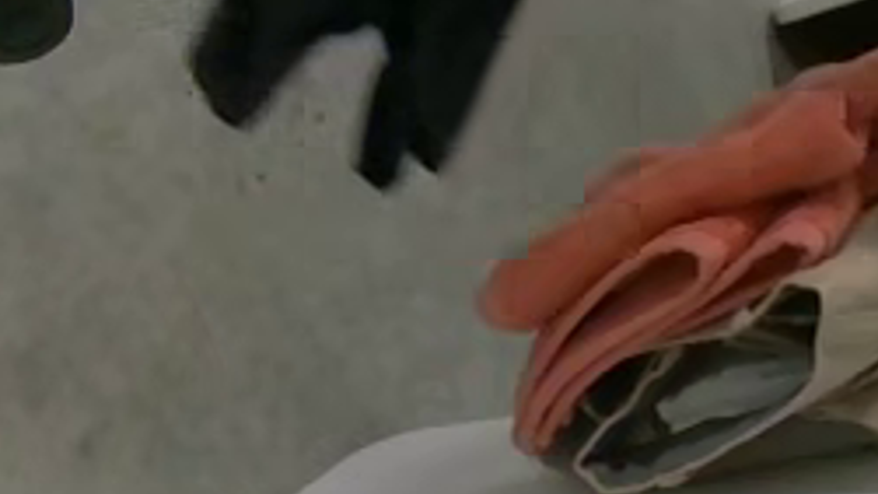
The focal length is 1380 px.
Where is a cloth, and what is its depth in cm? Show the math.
Pixel: (690, 232)
Edges: (662, 148), (762, 296)
Size in the image = √((762 - 662)² + (296 - 148)²) = 179 px
Physical size ≈ 8.0 cm
Depth = focal length × physical size / size in the image = 1380 × 8.0 / 179 = 61.7 cm
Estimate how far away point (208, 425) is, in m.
0.91
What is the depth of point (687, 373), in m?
0.65
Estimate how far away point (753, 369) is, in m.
0.62
